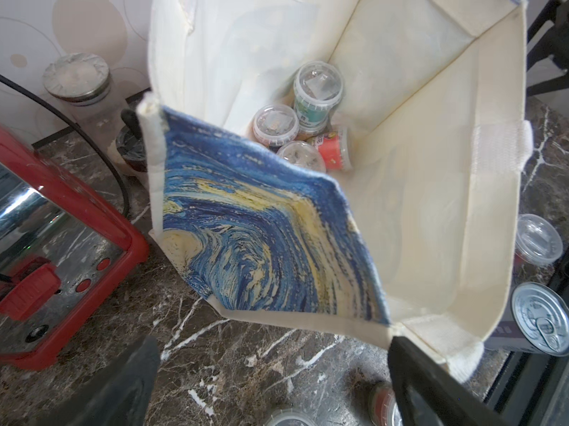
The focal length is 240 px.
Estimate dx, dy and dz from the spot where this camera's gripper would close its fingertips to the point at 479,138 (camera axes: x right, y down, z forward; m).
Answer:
(0.161, -0.106, 0.104)

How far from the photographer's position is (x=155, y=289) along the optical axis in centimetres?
32.5

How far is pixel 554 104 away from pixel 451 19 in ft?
1.955

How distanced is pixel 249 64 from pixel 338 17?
0.120 meters

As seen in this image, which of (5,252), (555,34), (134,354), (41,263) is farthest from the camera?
(555,34)

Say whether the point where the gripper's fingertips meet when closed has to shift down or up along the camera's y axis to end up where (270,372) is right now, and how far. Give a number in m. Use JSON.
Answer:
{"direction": "down", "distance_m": 0.140}

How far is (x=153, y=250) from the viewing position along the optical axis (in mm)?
344

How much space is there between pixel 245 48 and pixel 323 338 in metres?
0.355

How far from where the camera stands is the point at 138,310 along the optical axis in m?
0.312

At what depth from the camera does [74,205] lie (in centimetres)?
21.3

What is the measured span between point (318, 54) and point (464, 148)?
22.4cm

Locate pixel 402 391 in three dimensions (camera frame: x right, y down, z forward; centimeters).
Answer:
(4.3, 6.1, 8.9)

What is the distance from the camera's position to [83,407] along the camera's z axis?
0.193 ft

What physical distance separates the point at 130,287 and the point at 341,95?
39.2cm

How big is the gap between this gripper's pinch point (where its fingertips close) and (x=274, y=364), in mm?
252

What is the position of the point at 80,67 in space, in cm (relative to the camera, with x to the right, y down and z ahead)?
(-23.7, -15.7, 26.4)

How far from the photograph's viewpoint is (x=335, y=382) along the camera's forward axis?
0.309 metres

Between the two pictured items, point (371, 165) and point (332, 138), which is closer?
point (371, 165)

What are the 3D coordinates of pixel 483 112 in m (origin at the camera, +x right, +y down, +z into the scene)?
(0.162, -0.077, 0.202)

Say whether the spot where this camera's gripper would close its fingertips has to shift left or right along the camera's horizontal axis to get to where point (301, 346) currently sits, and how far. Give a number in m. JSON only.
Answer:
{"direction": "right", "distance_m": 0.026}

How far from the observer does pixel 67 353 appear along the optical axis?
0.284 meters

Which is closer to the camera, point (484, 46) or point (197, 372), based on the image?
point (484, 46)

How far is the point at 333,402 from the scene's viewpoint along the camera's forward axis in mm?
301

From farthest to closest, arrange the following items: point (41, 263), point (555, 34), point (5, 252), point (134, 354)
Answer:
point (555, 34), point (41, 263), point (5, 252), point (134, 354)

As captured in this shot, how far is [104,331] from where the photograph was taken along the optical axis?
11.74 inches

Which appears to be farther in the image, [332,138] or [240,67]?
[332,138]

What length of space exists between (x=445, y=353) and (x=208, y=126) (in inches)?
5.23
